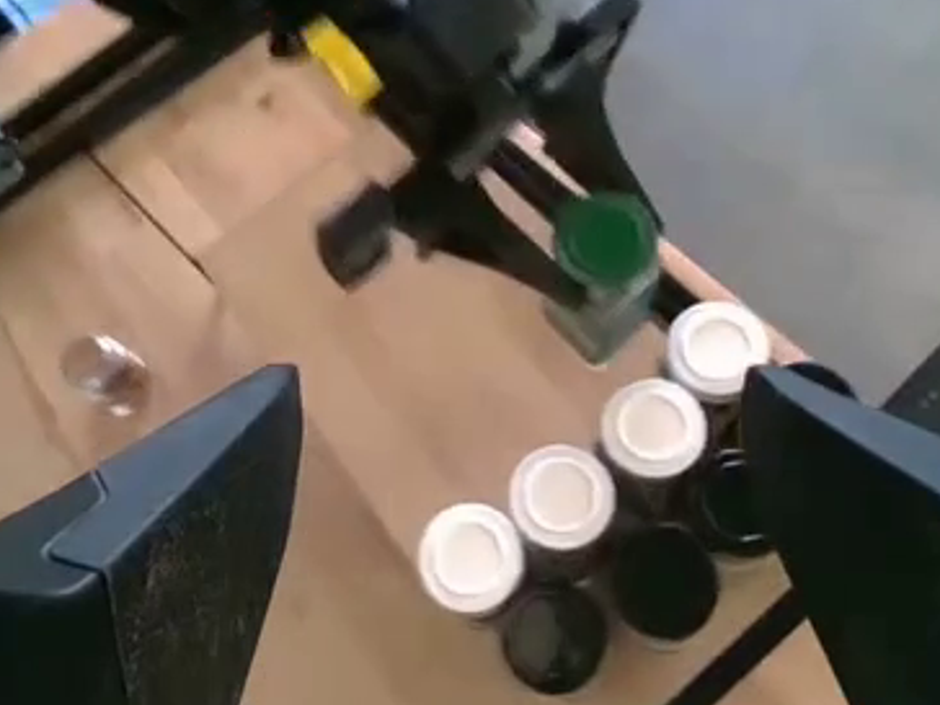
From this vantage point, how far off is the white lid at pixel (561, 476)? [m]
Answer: 0.364 m
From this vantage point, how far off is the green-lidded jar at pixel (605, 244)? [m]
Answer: 0.361 m
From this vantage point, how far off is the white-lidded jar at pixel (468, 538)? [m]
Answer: 0.359 m
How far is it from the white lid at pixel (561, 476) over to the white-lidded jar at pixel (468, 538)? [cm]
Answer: 4.8 cm
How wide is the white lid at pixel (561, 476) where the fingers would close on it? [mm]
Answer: 44 mm
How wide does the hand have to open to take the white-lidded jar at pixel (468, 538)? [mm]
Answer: 44 mm
